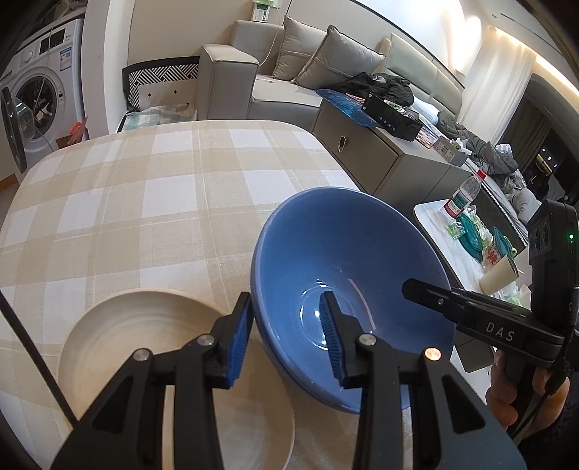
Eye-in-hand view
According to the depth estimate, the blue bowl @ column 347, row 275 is 20.7 cm from the camera.
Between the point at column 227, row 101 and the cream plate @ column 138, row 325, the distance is 89.9 cm.
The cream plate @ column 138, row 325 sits 14.9 cm from the camera.
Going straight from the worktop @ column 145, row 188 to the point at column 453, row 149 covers 94.6 cm.
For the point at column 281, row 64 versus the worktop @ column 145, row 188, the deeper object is the point at column 281, row 64.
